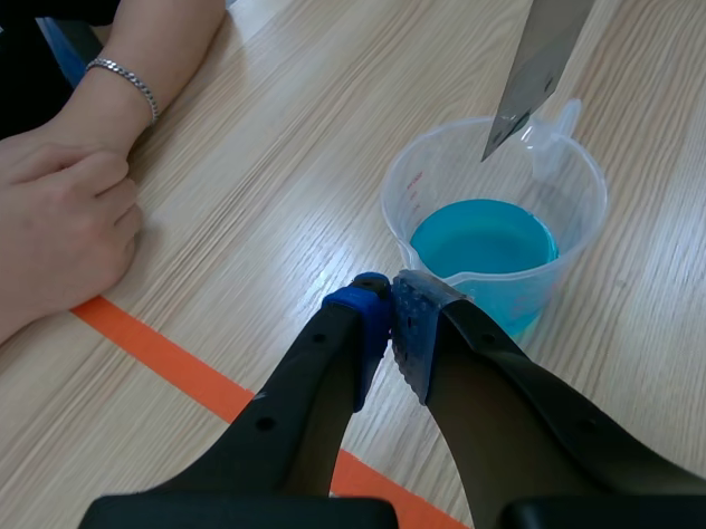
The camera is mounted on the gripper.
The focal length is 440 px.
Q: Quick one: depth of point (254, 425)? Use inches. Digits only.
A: 2.5
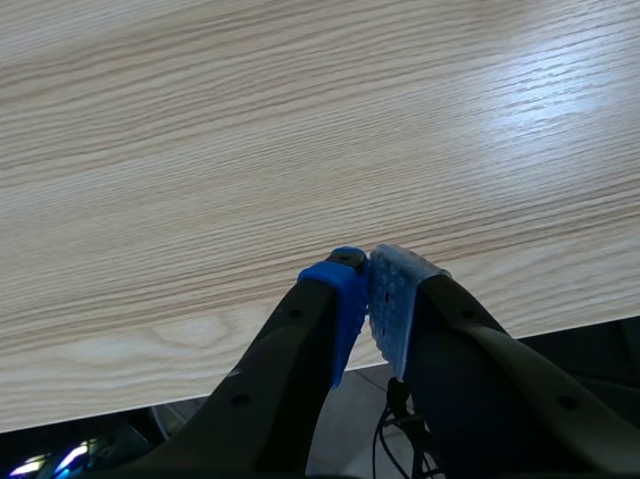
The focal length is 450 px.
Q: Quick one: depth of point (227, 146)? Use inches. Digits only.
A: 8.6
